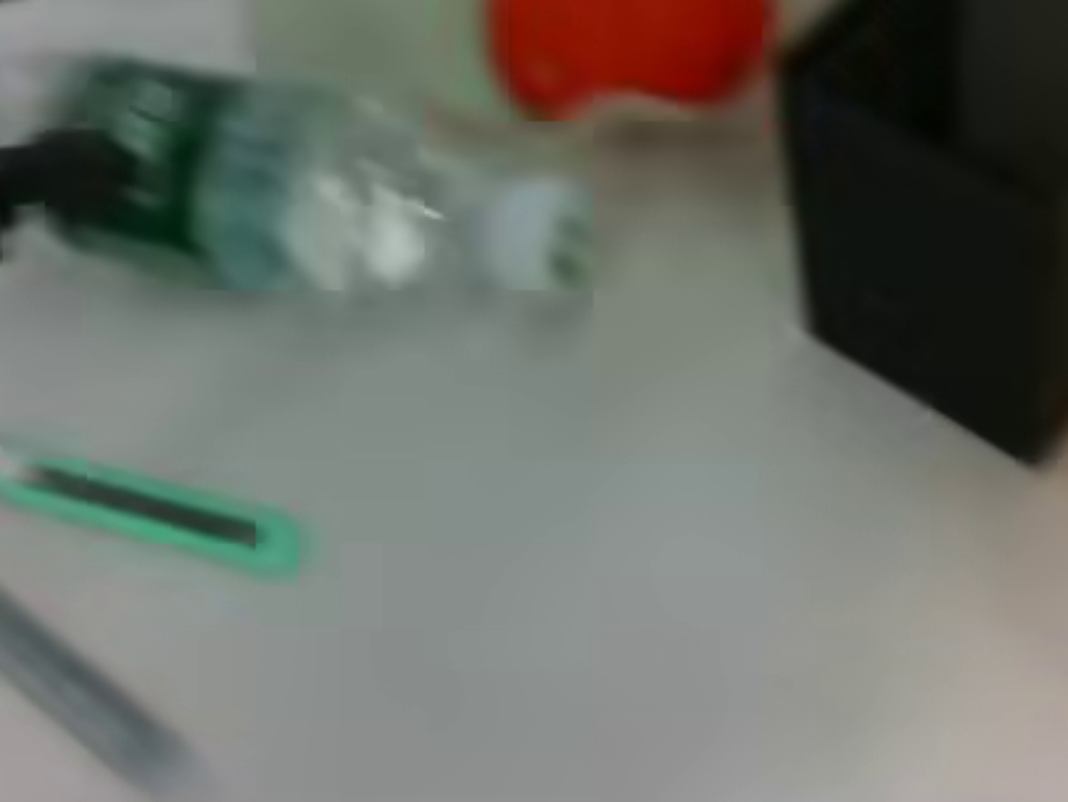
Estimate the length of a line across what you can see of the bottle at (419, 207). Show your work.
Real span: about 12.6 cm
Edges: (130, 167), (587, 231)
Apparent span = sqrt((587 - 130)^2 + (231 - 167)^2) = 461 px
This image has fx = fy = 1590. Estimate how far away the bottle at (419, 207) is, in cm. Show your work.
Distance = focal length * real span / apparent span = 1590 * 12.6 / 461 = 43.5 cm
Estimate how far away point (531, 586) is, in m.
0.40
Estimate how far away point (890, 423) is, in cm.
40.6
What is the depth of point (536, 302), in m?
0.45
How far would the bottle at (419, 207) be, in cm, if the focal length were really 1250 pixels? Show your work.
Distance = focal length * real span / apparent span = 1250 * 12.6 / 461 = 34.2 cm
